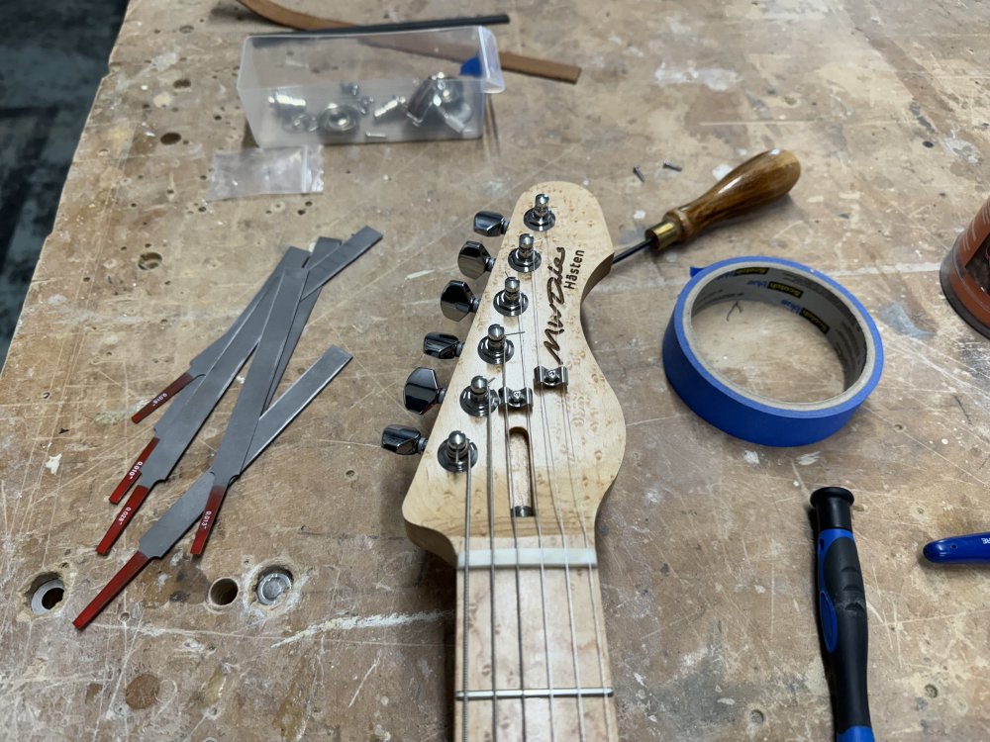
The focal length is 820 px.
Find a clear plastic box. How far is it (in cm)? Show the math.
Location: (368, 85)
Edges: (238, 91), (501, 79)
Size in pixels = √((501 - 238)² + (91 - 79)²) = 263 px
Physical size ≈ 14.8 cm
Depth = focal length · physical size / size in pixels = 820 · 14.8 / 263 = 46.1 cm
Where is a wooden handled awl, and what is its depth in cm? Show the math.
Location: (724, 199)
Edges: (613, 260), (797, 159)
Size in pixels = √((797 - 613)² + (260 - 159)²) = 210 px
Physical size ≈ 10.6 cm
Depth = focal length · physical size / size in pixels = 820 · 10.6 / 210 = 41.4 cm
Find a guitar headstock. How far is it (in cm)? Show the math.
Location: (519, 390)
Edges: (489, 547), (557, 182)
Size in pixels = √((557 - 489)² + (547 - 182)²) = 371 px
Physical size ≈ 13.8 cm
Depth = focal length · physical size / size in pixels = 820 · 13.8 / 371 = 30.5 cm
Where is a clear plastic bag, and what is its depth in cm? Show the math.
Location: (265, 172)
Edges: (210, 178), (322, 166)
Size in pixels = √((322 - 210)² + (178 - 166)²) = 113 px
Physical size ≈ 6.1 cm
Depth = focal length · physical size / size in pixels = 820 · 6.1 / 113 = 44.3 cm
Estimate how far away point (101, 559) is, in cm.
32.9
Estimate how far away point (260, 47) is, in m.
0.477
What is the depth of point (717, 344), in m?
0.386
